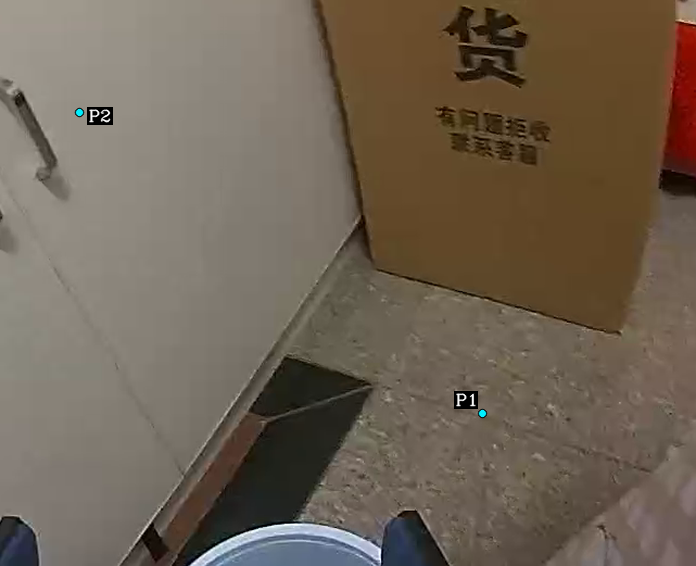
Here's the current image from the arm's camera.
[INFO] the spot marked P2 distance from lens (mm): 544
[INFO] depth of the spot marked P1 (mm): 917
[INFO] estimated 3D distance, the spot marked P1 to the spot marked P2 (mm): 653
